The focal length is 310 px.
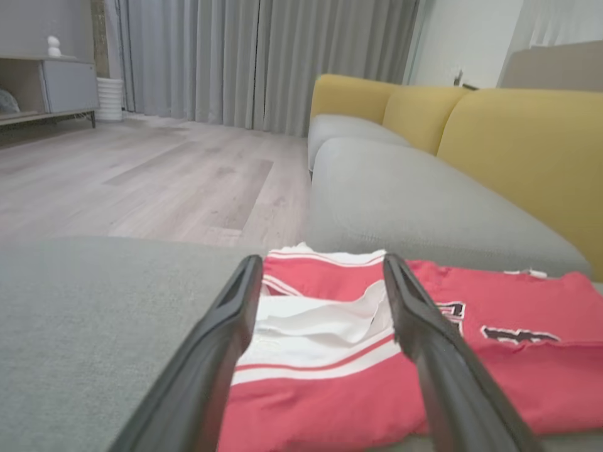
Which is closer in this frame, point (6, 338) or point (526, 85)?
point (6, 338)

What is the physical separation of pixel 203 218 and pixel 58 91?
1645mm

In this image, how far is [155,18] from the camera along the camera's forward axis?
10.202ft

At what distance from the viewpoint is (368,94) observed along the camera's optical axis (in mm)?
2550

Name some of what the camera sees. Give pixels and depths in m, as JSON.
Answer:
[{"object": "jersey", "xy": [543, 378], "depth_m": 0.205}]

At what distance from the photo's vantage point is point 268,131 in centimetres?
351.2

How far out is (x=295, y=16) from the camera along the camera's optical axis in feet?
10.127

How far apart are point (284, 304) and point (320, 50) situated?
351.6 cm

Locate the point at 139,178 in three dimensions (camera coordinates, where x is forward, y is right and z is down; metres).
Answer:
(1.602, -0.815, -0.239)

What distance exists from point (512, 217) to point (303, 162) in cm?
183.8

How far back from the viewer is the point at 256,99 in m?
3.402

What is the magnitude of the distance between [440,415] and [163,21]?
12.932 feet

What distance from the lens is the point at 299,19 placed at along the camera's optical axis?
3099 mm

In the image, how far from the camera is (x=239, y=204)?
1462 millimetres

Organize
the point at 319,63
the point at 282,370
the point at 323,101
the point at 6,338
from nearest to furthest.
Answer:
the point at 282,370
the point at 6,338
the point at 323,101
the point at 319,63

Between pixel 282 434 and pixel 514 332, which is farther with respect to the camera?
pixel 514 332

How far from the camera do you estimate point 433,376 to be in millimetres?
65

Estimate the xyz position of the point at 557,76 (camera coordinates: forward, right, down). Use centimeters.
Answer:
(118.7, 105.3, -62.1)
